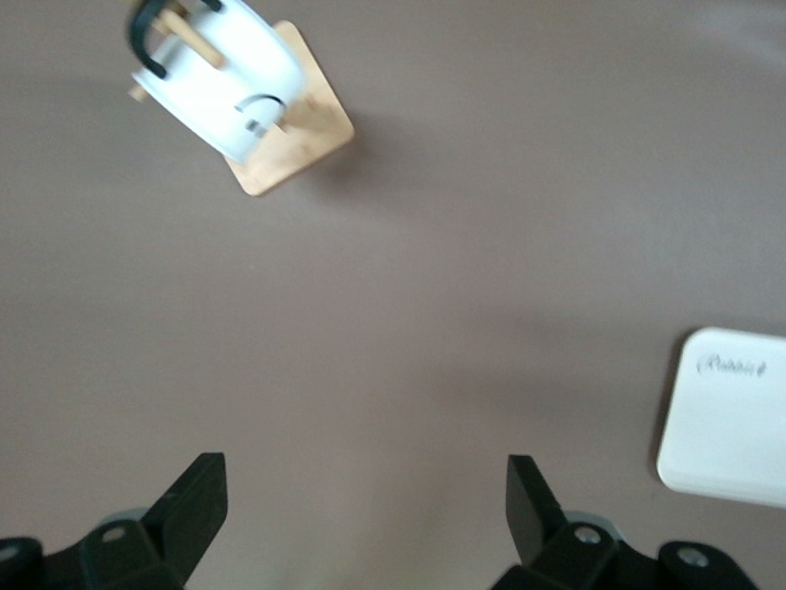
What translation, sideways and vertical only, points the jaws at the white cup?
Left by 0.108 m, up by 0.184 m.

Along the approach direction, how far is the white cup past the fingertips?
0.182 m.

